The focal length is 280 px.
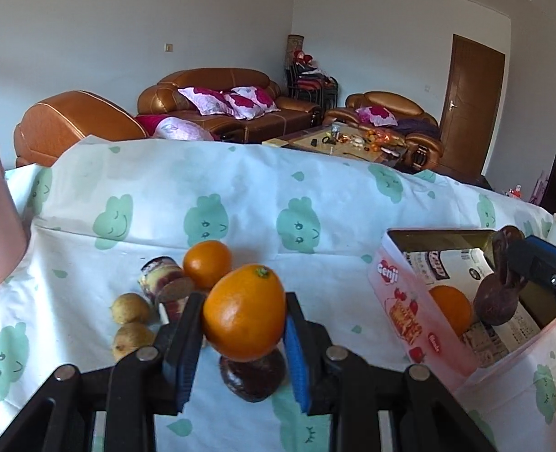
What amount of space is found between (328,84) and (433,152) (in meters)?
1.851

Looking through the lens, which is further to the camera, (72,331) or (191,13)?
(191,13)

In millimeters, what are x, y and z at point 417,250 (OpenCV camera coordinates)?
(146, 25, 263)

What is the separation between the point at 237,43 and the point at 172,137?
263.1cm

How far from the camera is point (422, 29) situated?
2987 millimetres

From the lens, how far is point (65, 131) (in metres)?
0.835

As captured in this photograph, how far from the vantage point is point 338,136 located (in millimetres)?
1910

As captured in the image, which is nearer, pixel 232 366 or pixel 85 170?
pixel 232 366

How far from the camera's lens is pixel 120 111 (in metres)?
0.971

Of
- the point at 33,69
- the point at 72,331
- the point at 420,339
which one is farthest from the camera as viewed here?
the point at 33,69

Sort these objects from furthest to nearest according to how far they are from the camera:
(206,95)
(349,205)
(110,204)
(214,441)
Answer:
1. (206,95)
2. (349,205)
3. (110,204)
4. (214,441)

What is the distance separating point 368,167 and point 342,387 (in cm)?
29.4

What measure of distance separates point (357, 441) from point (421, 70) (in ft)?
15.034

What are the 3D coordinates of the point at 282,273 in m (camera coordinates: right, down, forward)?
(0.004, 0.040, 0.235)

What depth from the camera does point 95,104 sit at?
92.1cm

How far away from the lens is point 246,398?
0.422 ft

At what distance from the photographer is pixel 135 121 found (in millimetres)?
990

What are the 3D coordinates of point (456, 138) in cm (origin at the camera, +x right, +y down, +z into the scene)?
(282.1, -133.7, 354.0)

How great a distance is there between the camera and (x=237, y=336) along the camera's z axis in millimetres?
92

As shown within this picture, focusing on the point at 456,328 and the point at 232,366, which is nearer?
the point at 232,366

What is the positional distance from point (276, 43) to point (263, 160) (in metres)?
4.319

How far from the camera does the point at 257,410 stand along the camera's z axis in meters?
0.134

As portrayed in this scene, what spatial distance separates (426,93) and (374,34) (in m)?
1.179
